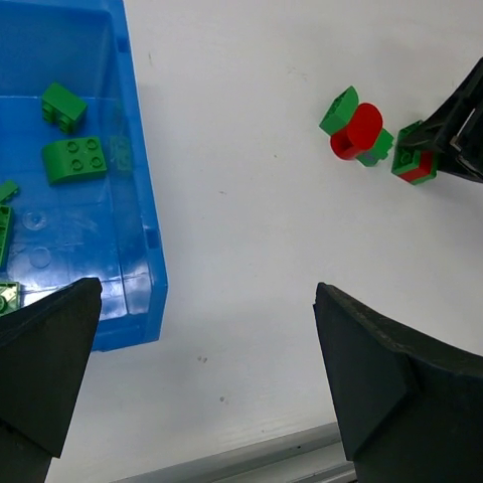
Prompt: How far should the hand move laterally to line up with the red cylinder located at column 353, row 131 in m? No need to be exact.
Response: Approximately 0.15 meters to the right.

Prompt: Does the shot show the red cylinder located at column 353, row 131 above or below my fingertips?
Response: The red cylinder located at column 353, row 131 appears above the fingertips in the shot.

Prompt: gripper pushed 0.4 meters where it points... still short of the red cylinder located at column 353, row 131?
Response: No

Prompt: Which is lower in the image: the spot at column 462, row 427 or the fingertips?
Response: In the image, the spot at column 462, row 427 appears lower than the fingertips.

